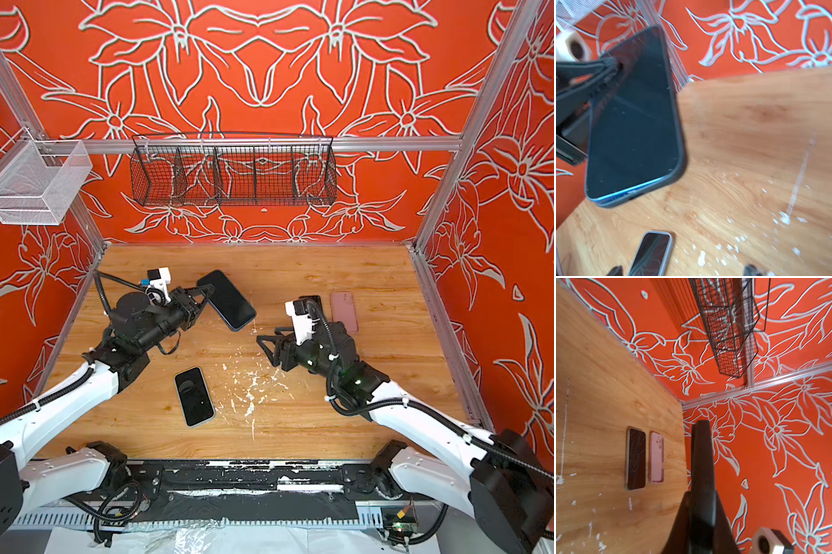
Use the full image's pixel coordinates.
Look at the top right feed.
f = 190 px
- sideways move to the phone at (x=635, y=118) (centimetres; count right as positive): -3
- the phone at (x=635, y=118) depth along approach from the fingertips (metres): 0.08
